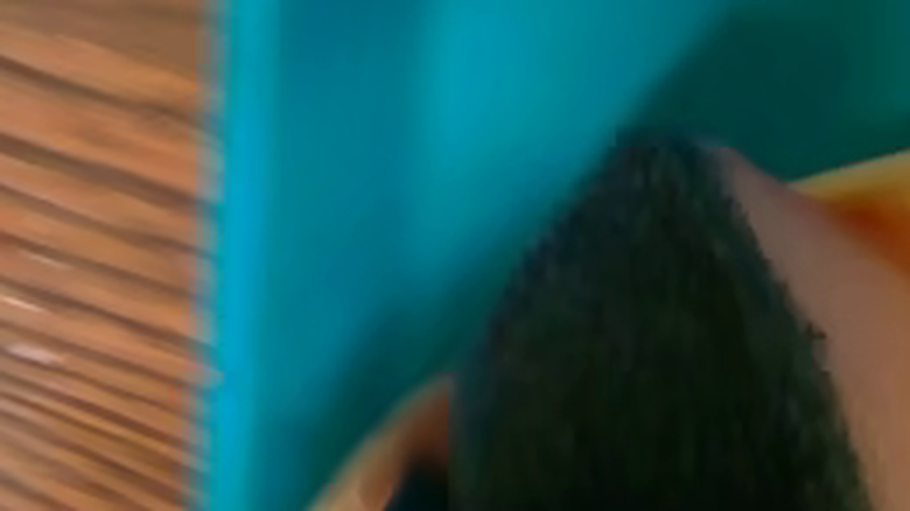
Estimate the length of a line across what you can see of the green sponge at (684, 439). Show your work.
Real span ~ 2.6 cm
Edges: (457, 510), (835, 393)
Span in pixels = sqrt((835 - 457)**2 + (510 - 393)**2) = 396 px
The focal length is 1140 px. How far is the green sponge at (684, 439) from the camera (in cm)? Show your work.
Depth = focal length * real span / span in pixels = 1140 * 2.6 / 396 = 7.5 cm
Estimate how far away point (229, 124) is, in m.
0.123
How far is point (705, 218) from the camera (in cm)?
7.3
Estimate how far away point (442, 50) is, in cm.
11.0
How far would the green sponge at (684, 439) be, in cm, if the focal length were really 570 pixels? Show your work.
Depth = focal length * real span / span in pixels = 570 * 2.6 / 396 = 3.7 cm
